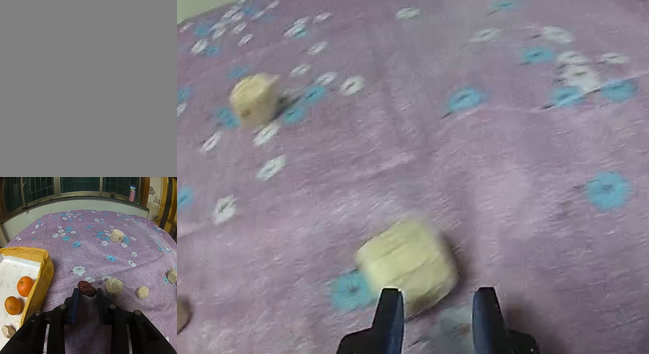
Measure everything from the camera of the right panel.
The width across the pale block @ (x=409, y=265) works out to 3.4 cm.
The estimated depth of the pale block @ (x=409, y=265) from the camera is 14.2 cm.
